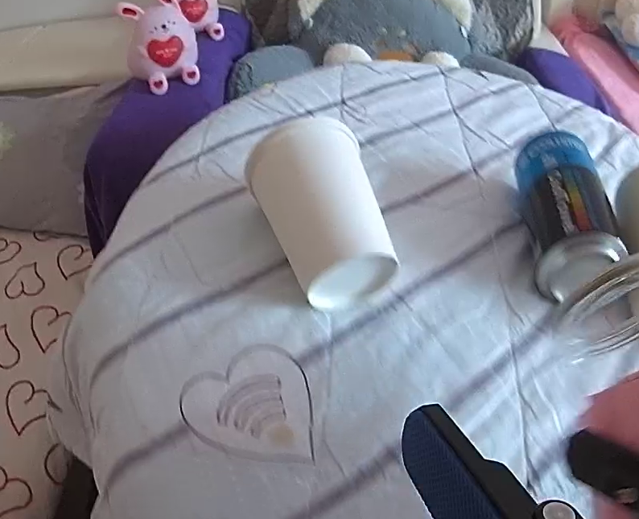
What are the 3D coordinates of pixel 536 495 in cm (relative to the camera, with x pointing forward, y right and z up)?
(21.1, 11.5, -11.2)

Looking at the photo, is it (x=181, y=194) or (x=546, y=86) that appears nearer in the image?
(x=181, y=194)

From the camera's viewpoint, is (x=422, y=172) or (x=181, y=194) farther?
(x=422, y=172)

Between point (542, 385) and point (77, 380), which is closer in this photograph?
point (542, 385)

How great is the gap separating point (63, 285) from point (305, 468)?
727mm

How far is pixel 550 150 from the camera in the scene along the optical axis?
0.317 metres

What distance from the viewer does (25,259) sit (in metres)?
0.820

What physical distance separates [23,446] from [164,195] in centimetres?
51.3

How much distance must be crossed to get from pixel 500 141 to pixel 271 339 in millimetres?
285

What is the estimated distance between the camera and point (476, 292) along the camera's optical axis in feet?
0.972

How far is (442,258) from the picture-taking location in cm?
31.2

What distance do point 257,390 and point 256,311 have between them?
0.049m

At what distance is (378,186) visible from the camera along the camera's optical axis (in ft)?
1.165

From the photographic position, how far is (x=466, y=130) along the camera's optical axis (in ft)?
1.383

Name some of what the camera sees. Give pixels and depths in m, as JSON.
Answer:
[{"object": "round table", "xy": [365, 502], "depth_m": 0.204}, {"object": "quilt", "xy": [249, 405], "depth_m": 0.232}, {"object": "big grey cat plush", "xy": [389, 15], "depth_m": 0.877}, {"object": "white paper cup", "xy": [321, 212], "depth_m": 0.256}]

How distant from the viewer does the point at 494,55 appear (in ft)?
3.225

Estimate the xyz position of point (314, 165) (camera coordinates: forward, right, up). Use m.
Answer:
(0.267, -0.002, 0.051)

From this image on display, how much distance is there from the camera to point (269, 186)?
0.911 feet
